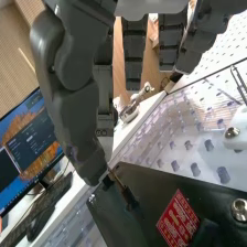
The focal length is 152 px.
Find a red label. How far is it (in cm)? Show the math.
Location: (177, 221)
Opposite edges: (163, 211), (195, 231)
Size in pixels = sqrt((195 - 163)**2 + (231 - 211)**2) = 38 px
True size ~ 2.0 cm
Distance = focal length * true size / size in pixels = 152 * 2.0 / 38 = 8.0 cm
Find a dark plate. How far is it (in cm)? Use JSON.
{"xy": [151, 190], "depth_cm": 13.4}
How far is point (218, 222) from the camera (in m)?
0.077
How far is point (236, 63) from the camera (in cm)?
22.1
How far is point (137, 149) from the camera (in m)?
0.252
